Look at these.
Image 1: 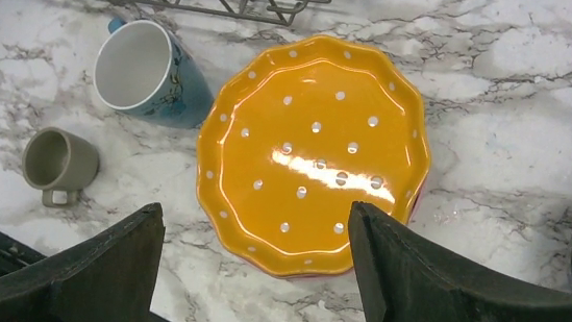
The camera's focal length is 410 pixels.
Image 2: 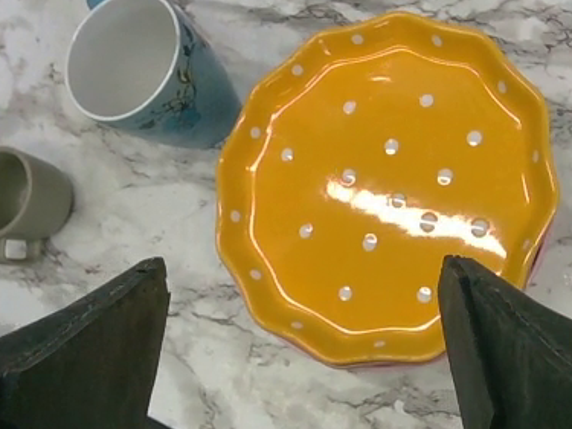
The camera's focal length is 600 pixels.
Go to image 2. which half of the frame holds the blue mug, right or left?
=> left
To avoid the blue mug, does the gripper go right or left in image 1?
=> right
